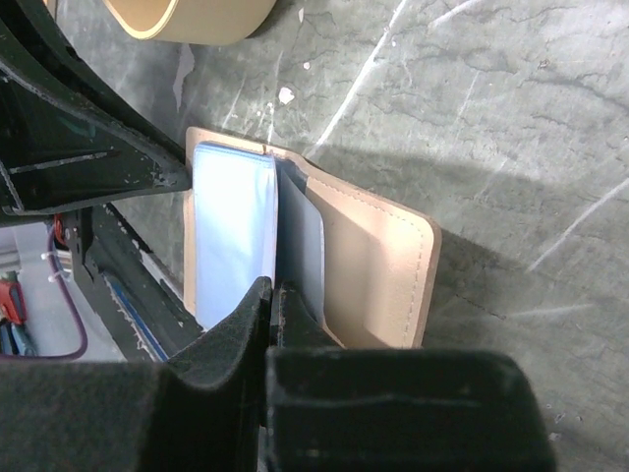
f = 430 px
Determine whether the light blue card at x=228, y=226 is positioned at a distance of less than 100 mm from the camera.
no
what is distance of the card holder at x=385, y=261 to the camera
The card holder at x=385, y=261 lies at roughly 135 mm from the camera.
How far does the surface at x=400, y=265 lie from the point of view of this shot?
From the lens, the surface at x=400, y=265 is about 131 mm away.
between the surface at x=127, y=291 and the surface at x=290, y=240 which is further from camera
As for the surface at x=127, y=291 and the surface at x=290, y=240, the farther away is the surface at x=127, y=291.
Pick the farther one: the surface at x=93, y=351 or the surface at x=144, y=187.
Of the surface at x=93, y=351 and the surface at x=144, y=187, the more remote from the camera is the surface at x=93, y=351.
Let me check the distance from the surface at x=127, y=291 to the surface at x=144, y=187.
distance from the surface at x=127, y=291 to the surface at x=144, y=187 is roughly 156 mm
